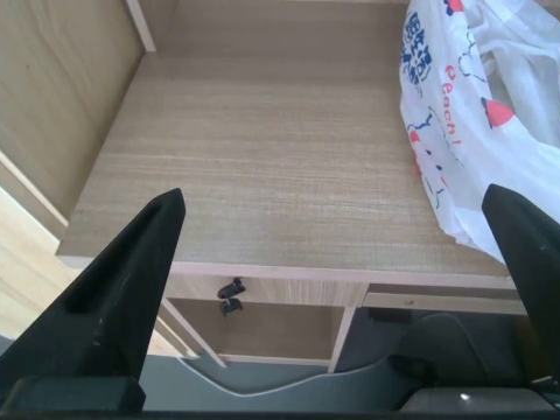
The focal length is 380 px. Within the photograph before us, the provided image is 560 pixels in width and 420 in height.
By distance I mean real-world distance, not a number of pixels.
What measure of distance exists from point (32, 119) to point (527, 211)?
1.401 feet

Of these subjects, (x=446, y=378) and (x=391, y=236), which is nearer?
(x=391, y=236)

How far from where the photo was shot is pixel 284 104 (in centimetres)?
48.7

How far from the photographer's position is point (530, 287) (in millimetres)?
99

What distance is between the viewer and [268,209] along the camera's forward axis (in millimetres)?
402

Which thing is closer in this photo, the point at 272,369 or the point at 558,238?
the point at 558,238

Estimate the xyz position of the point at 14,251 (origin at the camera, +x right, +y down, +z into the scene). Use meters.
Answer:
(-0.327, 0.051, 0.483)

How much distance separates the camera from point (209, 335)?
31.34 inches

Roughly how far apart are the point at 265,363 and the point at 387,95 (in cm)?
75.0

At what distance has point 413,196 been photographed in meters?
0.406

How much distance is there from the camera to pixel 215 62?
0.535 metres

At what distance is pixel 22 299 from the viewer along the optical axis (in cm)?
64.3

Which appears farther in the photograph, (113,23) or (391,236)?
(113,23)

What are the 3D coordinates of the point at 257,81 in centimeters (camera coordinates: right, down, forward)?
(-2.9, -17.1, 51.0)

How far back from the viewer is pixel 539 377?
0.876 metres

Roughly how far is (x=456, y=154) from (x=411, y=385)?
2.525ft

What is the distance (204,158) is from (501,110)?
301mm

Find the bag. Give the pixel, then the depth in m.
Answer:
[505,128], 0.291 m
